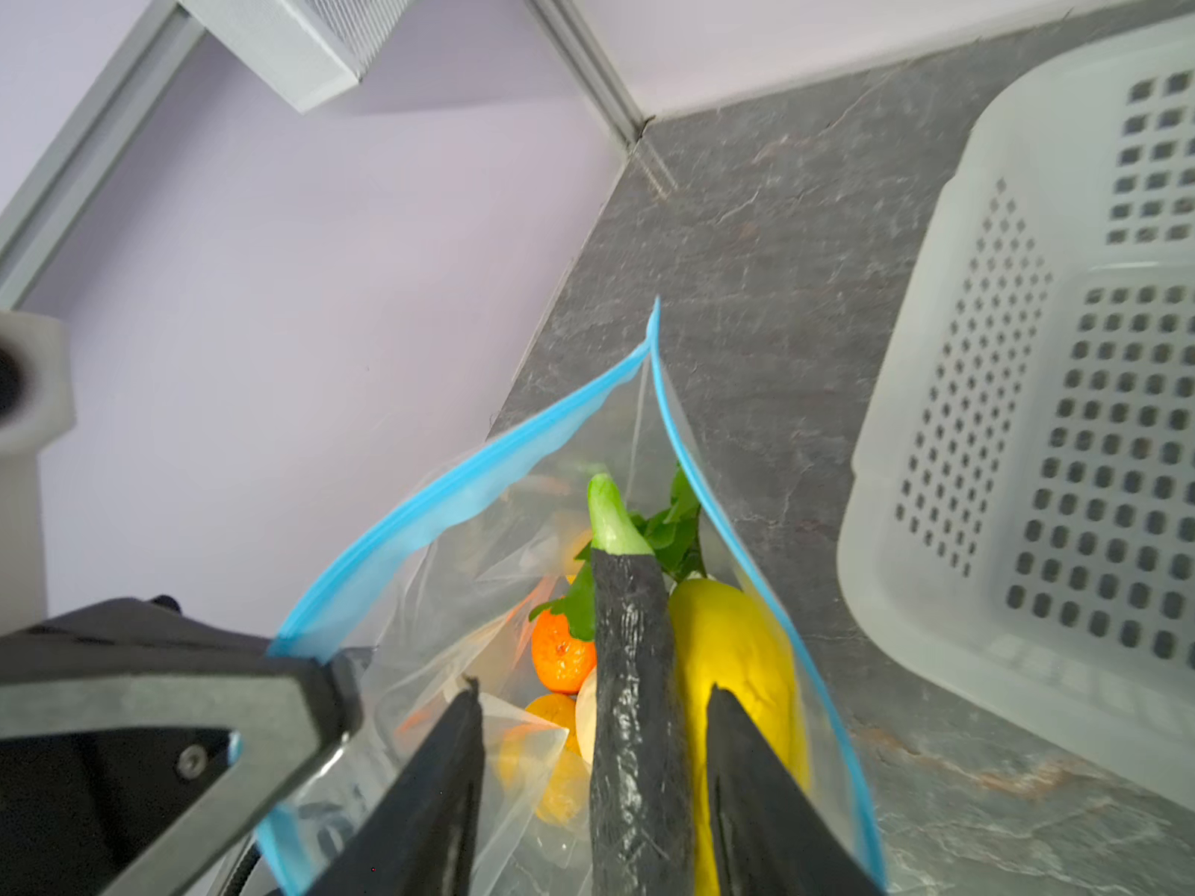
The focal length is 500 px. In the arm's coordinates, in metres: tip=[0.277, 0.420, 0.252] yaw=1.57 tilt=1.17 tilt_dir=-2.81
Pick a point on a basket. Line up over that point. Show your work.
Basket: pixel (1070, 543)
Spot straight below the gripper: (885, 758)
Gap right in the picture ~ 0.106 m
Gap up in the picture ~ 0.078 m
Picture right, in the arm's axes = (cos(yaw), sin(yaw)) = (cos(1.57), sin(1.57)) = (0.001, 1.000)
Picture up, in the arm's axes = (-sin(yaw), cos(yaw)) = (-1.000, 0.001)
Move = gap right * picture right + gap up * picture up = 0.106 * (0.001, 1.000) + 0.078 * (-1.000, 0.001) = (-0.078, 0.106) m
Goal = tip + move = (0.277, 0.420) + (-0.078, 0.106) = (0.199, 0.526) m
Distance to move = sqrt((-0.078)**2 + 0.106**2) = 0.132 m
Lined up to begin with (within 0.02 m)? 0.132 >= 0.02, so no
